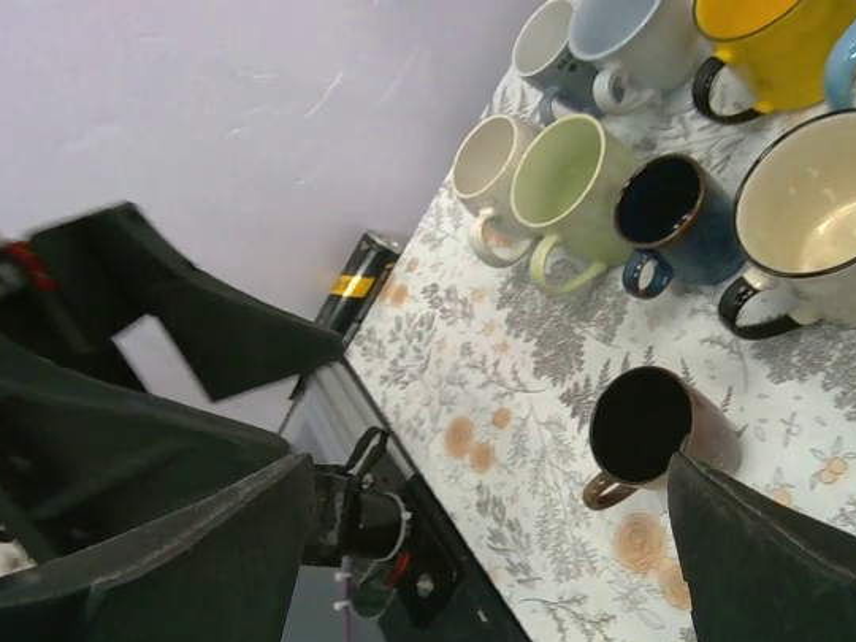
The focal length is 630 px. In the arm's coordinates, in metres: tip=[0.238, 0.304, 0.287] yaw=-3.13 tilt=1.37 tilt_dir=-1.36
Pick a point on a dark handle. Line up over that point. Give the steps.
Dark handle: pixel (710, 67)
Going straight down, the gripper lands at: (853, 574)
Gap right in the image ≈ 0.007 m, ignoring height (the point only appears left of the landing spot because of the viewpoint)
Gap up in the image ≈ 0.294 m
Image right, in the arm's axes = (cos(yaw), sin(yaw)) = (cos(-3.13), sin(-3.13)) = (-1.000, -0.012)
Image up, in the arm's axes = (-sin(yaw), cos(yaw)) = (0.012, -1.000)
Move = gap right × image right + gap up × image up = 0.007 × (-1.000, -0.012) + 0.294 × (0.012, -1.000) = (-0.003, -0.294) m
Target = tip + move = (0.238, 0.304) + (-0.003, -0.294) = (0.235, 0.010) m
Distance to move = √((-0.003)² + (-0.294)²) = 0.294 m
Lined up before moving (within 0.02 m)? 0.294 ≥ 0.02, so no
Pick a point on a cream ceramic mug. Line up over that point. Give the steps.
Cream ceramic mug: pixel (485, 162)
Going straight down, the gripper lands at: (853, 574)
Gap right in the image ≈ -0.192 m
Gap up in the image ≈ 0.350 m
Image right, in the arm's axes = (cos(yaw), sin(yaw)) = (cos(-3.13), sin(-3.13)) = (-1.000, -0.012)
Image up, in the arm's axes = (-sin(yaw), cos(yaw)) = (0.012, -1.000)
Move = gap right × image right + gap up × image up = -0.192 × (-1.000, -0.012) + 0.350 × (0.012, -1.000) = (0.196, -0.348) m
Target = tip + move = (0.238, 0.304) + (0.196, -0.348) = (0.434, -0.044) m
Distance to move = √(0.196² + (-0.348)²) = 0.399 m
Lined up before moving (within 0.02 m)? 0.399 ≥ 0.02, so no
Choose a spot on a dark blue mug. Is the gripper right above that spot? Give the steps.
Dark blue mug: pixel (672, 210)
Going straight down, the gripper lands at: (853, 574)
Gap right in the image ≈ -0.036 m
Gap up in the image ≈ 0.216 m
Image right, in the arm's axes = (cos(yaw), sin(yaw)) = (cos(-3.13), sin(-3.13)) = (-1.000, -0.012)
Image up, in the arm's axes = (-sin(yaw), cos(yaw)) = (0.012, -1.000)
Move = gap right × image right + gap up × image up = -0.036 × (-1.000, -0.012) + 0.216 × (0.012, -1.000) = (0.039, -0.216) m
Target = tip + move = (0.238, 0.304) + (0.039, -0.216) = (0.277, 0.088) m
Distance to move = √(0.039² + (-0.216)²) = 0.219 m
Lined up (within 0.02 m)? 0.219 ≥ 0.02, so no
